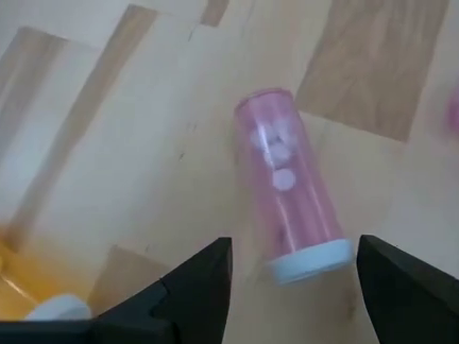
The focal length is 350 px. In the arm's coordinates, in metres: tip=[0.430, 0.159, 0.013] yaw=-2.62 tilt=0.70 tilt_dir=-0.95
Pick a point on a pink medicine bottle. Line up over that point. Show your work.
Pink medicine bottle: at (285, 202)
Spot straight below the gripper: (298, 253)
Gap right in the image ≈ -0.005 m
Gap up in the image ≈ 0.019 m
Image right, in the arm's axes = (cos(yaw), sin(yaw)) = (cos(-2.62), sin(-2.62)) = (-0.867, -0.498)
Image up, in the arm's axes = (-sin(yaw), cos(yaw)) = (0.498, -0.867)
Move = gap right × image right + gap up × image up = -0.005 × (-0.867, -0.498) + 0.019 × (0.498, -0.867) = (0.014, -0.014) m
Goal = tip + move = (0.430, 0.159) + (0.014, -0.014) = (0.444, 0.145) m
Length of the move = √(0.014² + (-0.014)²) = 0.01980 m
Already lined up (within 0.02 m)? 0.01980 < 0.02, so yes
